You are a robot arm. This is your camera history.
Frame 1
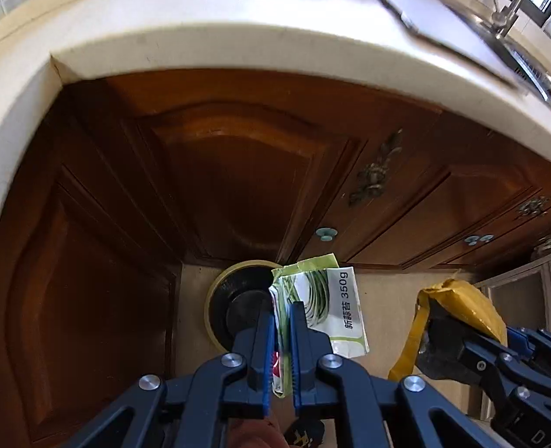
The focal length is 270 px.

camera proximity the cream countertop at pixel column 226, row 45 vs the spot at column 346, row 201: the cream countertop at pixel column 226, row 45
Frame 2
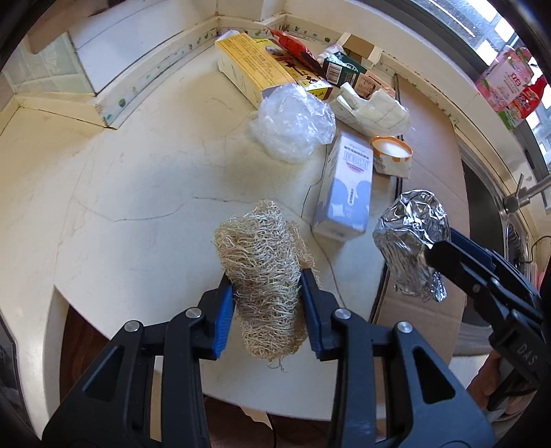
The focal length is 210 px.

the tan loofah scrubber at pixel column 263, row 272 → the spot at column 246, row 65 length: 216 millimetres
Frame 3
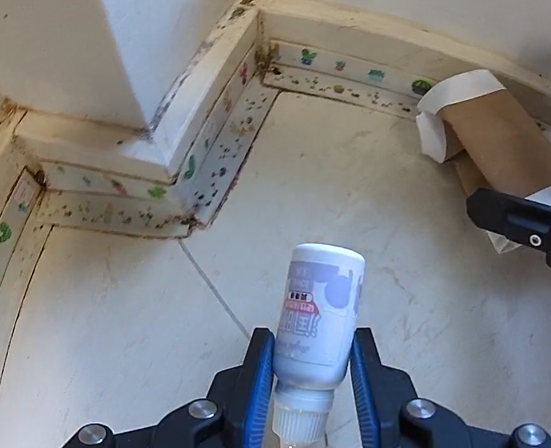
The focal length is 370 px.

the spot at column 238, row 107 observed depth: 201 millimetres
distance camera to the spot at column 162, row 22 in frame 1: 154 millimetres
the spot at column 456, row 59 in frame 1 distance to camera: 183 millimetres
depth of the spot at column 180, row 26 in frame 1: 158 millimetres
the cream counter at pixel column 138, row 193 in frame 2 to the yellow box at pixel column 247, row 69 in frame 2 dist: 174 millimetres
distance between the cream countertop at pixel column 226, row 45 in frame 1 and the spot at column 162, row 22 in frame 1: 58 millimetres
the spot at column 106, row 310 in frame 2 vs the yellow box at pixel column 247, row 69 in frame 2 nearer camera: the spot at column 106, row 310 in frame 2
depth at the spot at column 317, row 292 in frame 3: 105 millimetres
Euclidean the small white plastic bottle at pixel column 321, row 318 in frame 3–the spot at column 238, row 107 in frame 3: 138 millimetres
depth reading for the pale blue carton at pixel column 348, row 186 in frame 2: 176 millimetres
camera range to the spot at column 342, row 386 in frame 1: 64 millimetres
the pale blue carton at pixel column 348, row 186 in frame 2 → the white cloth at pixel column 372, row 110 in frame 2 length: 97 millimetres
